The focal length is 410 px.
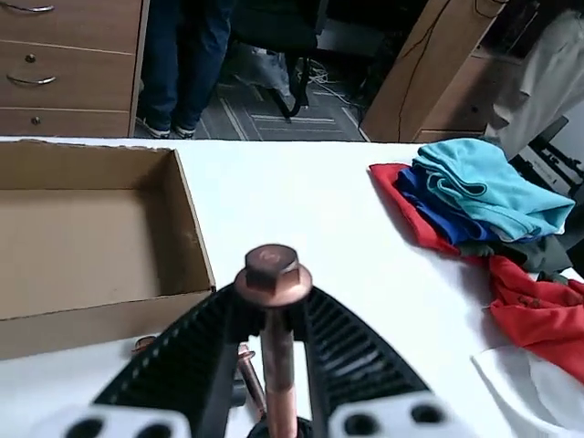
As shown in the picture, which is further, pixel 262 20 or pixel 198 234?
pixel 262 20

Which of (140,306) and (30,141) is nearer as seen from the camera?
(140,306)

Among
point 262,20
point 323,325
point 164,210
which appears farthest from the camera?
point 262,20

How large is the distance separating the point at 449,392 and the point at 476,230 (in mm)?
189

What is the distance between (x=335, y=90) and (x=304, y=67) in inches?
22.15

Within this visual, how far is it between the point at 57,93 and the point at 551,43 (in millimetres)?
1726

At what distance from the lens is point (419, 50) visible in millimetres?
1902

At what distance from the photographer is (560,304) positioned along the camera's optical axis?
41.2 cm

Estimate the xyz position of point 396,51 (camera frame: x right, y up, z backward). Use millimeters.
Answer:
(568, 920, -2262)

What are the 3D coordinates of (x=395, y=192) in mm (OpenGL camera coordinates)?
(131, 35, -525)

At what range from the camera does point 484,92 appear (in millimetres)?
1930

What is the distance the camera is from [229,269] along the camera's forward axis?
1.209ft

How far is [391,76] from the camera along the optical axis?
2079 mm

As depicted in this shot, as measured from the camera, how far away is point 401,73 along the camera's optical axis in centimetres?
202.1

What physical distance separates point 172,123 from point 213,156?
4.256ft

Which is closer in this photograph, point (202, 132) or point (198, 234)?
point (198, 234)

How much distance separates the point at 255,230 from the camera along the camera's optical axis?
0.411m

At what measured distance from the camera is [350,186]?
521 mm

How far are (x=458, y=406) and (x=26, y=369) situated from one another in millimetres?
331

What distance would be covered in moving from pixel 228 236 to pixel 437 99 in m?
1.696

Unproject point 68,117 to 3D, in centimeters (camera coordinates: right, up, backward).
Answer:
(-63.3, 29.0, -117.1)

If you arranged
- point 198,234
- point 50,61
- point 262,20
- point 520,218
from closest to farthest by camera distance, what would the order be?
1. point 198,234
2. point 520,218
3. point 50,61
4. point 262,20

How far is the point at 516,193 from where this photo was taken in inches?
20.54
